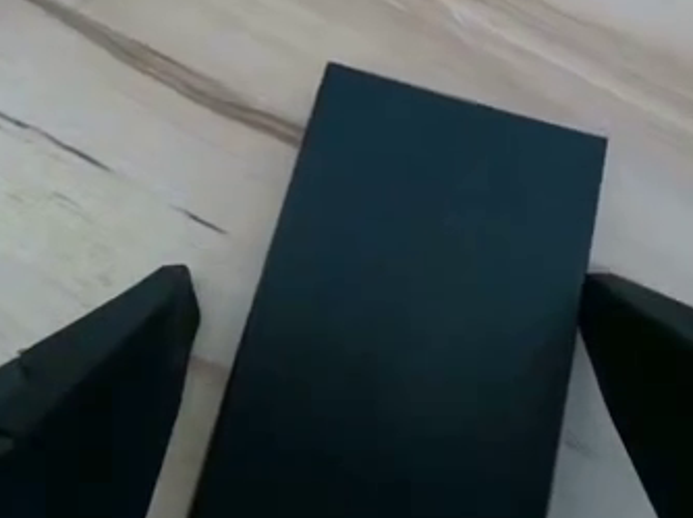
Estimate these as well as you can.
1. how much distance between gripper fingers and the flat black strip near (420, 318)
I'd put it at 1.5 centimeters.
